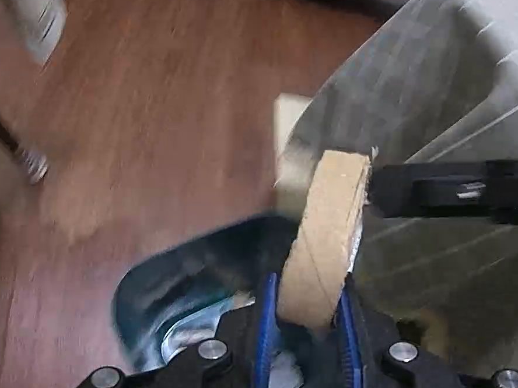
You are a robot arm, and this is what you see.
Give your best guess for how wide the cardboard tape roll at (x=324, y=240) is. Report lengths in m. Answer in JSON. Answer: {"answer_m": 0.019}
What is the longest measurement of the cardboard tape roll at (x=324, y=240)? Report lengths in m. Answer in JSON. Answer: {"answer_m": 0.062}
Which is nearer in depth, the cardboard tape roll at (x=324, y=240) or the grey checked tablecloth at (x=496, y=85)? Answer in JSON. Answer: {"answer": "cardboard tape roll"}
